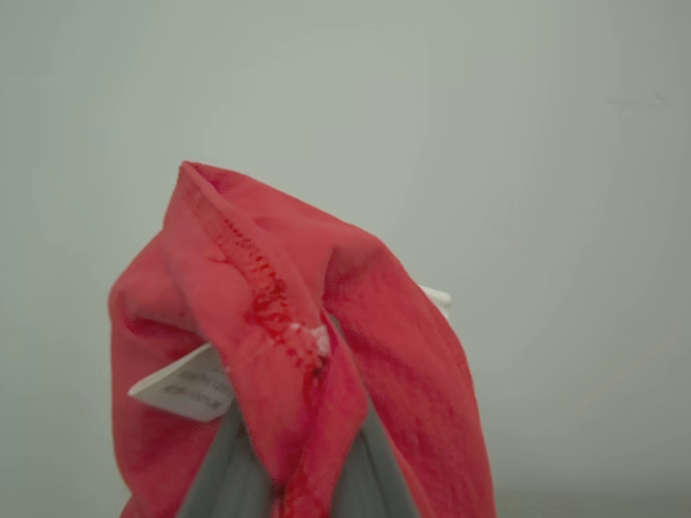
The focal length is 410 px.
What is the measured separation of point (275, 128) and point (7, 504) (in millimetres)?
830

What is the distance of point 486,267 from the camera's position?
0.586 meters

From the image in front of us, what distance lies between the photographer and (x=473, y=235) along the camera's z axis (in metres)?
0.582

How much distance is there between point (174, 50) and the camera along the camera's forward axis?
22.29 inches

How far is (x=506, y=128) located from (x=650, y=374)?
1.329 ft

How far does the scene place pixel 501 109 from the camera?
0.567m

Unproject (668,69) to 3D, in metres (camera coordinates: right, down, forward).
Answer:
(0.409, -0.240, 0.557)

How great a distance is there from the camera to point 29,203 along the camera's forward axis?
589mm

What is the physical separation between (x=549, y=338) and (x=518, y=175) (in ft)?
0.768

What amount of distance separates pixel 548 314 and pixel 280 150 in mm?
442

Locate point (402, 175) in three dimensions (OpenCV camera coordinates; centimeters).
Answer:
(7.4, -11.3, 57.7)

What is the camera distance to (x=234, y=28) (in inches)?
22.14

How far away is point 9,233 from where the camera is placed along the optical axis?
594mm

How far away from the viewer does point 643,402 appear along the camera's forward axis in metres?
0.596

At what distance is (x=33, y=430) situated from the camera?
622 mm

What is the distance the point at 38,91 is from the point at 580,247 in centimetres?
81.0

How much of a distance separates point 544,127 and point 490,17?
0.156m

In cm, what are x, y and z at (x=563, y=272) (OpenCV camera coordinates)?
(29.7, 2.0, 58.3)
